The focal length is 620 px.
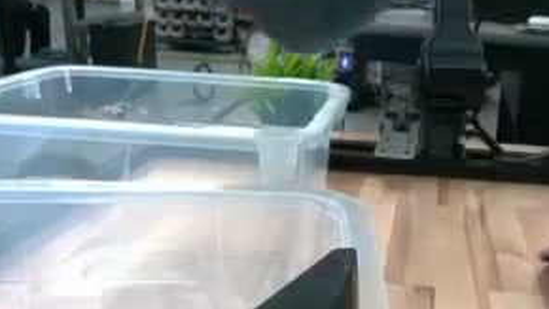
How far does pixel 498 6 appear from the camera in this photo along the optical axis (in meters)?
0.976

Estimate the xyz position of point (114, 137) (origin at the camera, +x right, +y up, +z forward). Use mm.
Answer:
(-97, 10, 418)

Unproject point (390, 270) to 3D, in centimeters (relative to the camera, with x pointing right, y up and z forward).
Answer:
(9.4, -9.3, 48.4)

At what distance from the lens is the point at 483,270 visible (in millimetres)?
470

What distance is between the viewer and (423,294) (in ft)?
1.459

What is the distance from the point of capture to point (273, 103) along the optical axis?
0.530 meters

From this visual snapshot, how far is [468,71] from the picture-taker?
679 millimetres

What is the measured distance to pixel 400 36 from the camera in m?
0.756

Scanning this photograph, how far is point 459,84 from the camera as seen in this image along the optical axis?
27.22 inches

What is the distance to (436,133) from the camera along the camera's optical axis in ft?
2.390

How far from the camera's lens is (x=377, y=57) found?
2.560 ft
